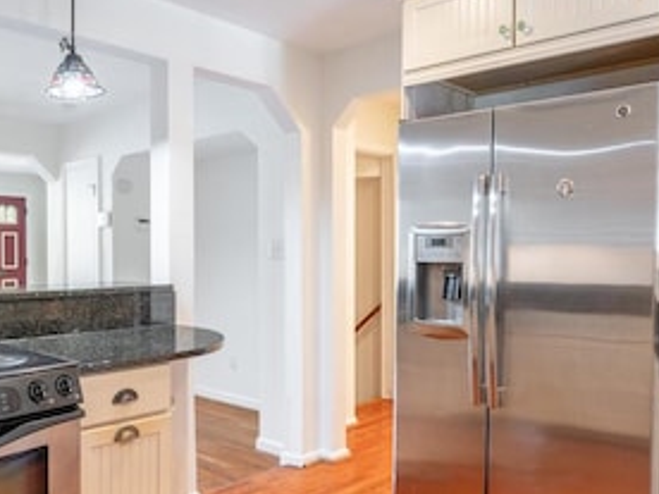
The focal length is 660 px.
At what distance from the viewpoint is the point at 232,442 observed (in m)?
4.24

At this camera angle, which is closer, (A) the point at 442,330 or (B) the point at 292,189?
(A) the point at 442,330

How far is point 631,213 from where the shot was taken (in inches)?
86.8

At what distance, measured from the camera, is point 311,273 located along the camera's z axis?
3.80 meters

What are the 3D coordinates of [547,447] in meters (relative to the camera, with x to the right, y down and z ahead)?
(0.72, 0.68, 2.38)

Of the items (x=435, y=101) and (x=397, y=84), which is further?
(x=397, y=84)

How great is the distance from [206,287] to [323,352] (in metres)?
2.07

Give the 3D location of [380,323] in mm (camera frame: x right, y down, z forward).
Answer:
(372, 614, 5395)

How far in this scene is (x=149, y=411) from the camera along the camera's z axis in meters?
2.15

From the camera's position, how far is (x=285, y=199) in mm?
3792

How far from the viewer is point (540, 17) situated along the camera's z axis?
7.96ft

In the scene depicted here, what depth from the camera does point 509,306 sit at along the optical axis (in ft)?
7.95

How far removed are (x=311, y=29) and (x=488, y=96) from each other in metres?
0.96

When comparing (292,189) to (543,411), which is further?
(292,189)

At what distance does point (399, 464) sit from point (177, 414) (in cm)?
99

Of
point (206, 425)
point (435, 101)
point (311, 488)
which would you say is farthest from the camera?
point (206, 425)

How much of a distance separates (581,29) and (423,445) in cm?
160

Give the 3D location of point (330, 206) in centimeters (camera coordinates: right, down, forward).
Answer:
(-2, -23, 381)

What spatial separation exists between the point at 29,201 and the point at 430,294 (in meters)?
5.70

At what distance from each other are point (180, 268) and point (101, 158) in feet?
9.88

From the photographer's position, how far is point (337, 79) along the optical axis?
379 centimetres

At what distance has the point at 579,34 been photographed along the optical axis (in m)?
2.36

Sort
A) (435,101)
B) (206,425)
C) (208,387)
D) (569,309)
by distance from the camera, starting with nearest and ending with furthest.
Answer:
(569,309), (435,101), (206,425), (208,387)
